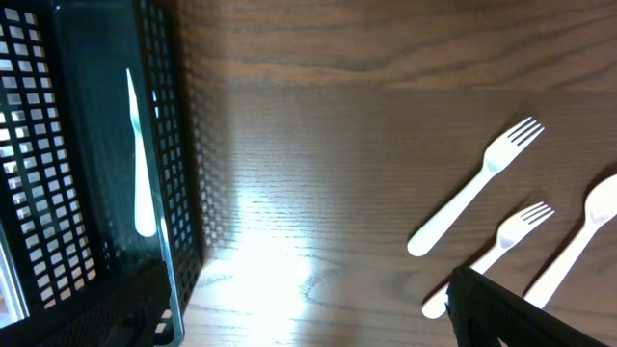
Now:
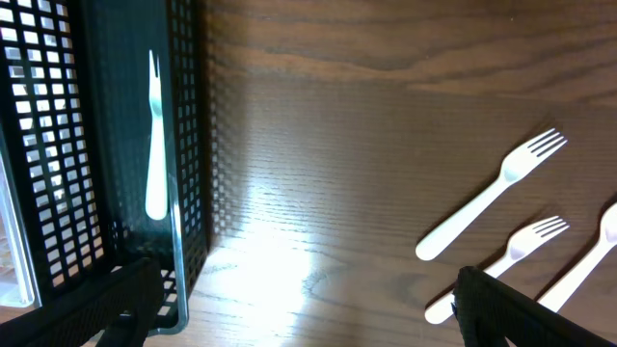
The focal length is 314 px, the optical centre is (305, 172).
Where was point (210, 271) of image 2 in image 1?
[205, 283]
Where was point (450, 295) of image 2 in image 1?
[445, 292]
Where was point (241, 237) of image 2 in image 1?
[233, 247]
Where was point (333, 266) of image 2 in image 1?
[327, 269]
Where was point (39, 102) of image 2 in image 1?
[18, 129]
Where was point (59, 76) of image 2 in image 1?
[37, 101]
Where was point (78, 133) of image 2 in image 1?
[61, 156]
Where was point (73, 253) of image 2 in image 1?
[64, 277]
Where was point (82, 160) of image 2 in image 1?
[67, 183]
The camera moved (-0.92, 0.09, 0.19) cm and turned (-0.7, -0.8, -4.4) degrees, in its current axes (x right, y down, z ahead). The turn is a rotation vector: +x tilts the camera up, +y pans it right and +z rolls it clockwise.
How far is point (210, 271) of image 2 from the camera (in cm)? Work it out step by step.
In image 1: (205, 283)
Lens distortion: small
Without the rotation = (205, 283) rotated by (0.7, 0.8, 4.4) degrees = (202, 270)
Parallax in x = 202 - 210 = -8 px, too small to triangulate
Depth by eye ≈ 33.6 cm
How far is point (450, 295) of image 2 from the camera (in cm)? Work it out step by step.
In image 1: (445, 292)
Lens distortion: small
Without the rotation = (445, 292) rotated by (0.7, 0.8, 4.4) degrees = (440, 299)
Parallax in x = 440 - 450 = -10 px
Pixels from centre = 440 - 305 = 135 px
Depth = (focal length × move right - pixels from centre × move ahead) / parallax = (314 × (-0.92) - 135 × 0.19) / (-10) = (-288.88 - 25.65) / (-10) = -314.53 / (-10) = 31.5 cm
